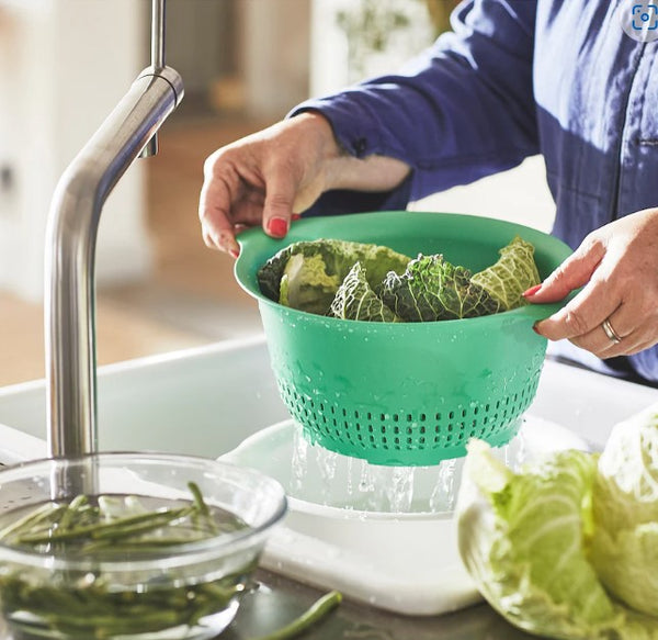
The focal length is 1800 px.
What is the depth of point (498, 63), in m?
1.890
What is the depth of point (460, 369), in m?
1.375
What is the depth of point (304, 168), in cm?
168.5
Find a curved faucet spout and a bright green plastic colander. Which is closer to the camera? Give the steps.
Curved faucet spout: pixel (81, 255), depth ≈ 119.7 cm
Bright green plastic colander: pixel (404, 360), depth ≈ 135.8 cm
Depths: 119.7 < 135.8
Answer: curved faucet spout
